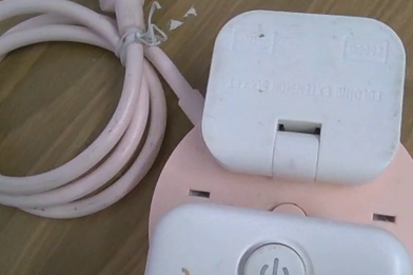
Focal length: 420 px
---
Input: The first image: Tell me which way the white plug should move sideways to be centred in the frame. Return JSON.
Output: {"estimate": "left"}
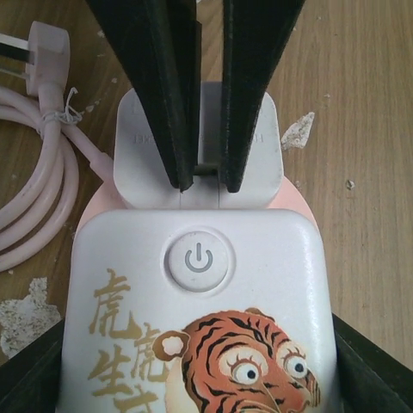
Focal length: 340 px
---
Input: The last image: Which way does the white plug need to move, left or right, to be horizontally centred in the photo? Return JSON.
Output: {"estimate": "right"}
